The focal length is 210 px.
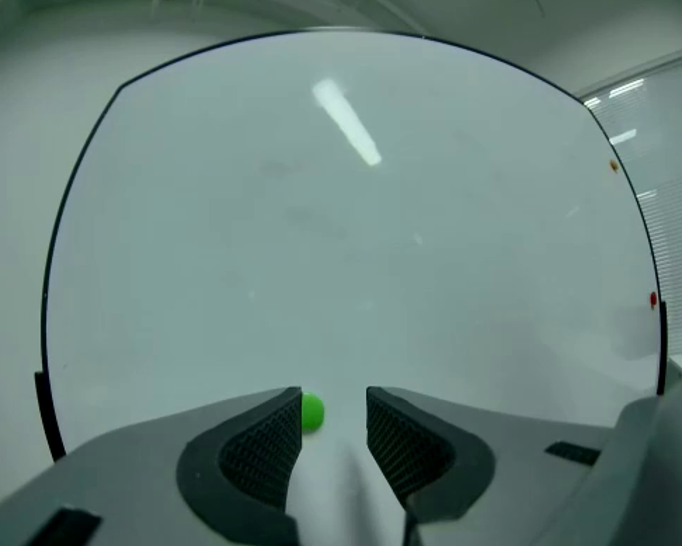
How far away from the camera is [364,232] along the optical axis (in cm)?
17.5

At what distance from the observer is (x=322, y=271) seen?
0.17 m

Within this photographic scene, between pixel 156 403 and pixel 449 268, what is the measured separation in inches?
11.48

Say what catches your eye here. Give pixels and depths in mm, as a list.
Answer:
- green magnet [313,411]: 140 mm
- whiteboard [359,237]: 174 mm

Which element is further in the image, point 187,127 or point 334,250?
point 187,127

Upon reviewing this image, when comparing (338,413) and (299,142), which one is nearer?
(338,413)

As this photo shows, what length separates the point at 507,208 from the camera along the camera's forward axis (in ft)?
0.62

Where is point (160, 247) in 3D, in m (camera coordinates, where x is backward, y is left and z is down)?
(-0.165, 0.172, -0.026)

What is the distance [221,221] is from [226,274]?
5.1cm

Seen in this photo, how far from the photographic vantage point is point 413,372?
0.501ft

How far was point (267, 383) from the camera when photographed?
14.6 cm

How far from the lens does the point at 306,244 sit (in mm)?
171

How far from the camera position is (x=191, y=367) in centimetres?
14.4

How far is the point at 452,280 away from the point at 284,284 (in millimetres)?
140

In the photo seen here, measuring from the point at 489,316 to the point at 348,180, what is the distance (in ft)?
0.57

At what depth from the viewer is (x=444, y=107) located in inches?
8.58

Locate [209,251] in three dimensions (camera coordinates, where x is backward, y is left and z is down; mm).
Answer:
(-166, 114, -19)
